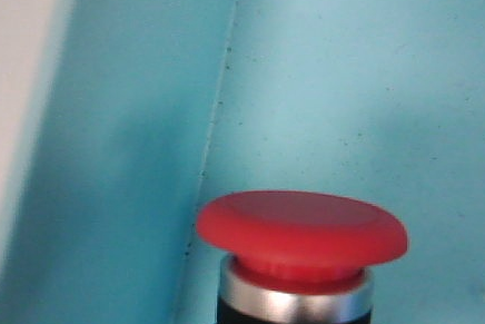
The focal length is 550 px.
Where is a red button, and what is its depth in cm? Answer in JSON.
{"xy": [300, 236], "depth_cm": 9.0}
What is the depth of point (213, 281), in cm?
21.0
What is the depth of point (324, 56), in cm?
22.1
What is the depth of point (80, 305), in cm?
14.4
